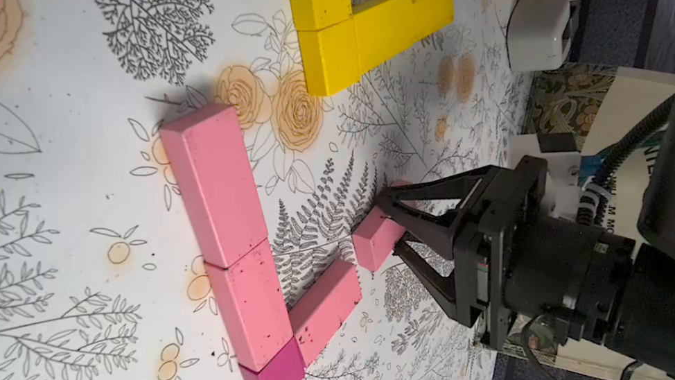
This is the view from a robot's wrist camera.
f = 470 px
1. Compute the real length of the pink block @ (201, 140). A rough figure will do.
Around 6 centimetres, longest side.
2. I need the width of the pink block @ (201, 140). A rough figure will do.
It's about 3 centimetres across.
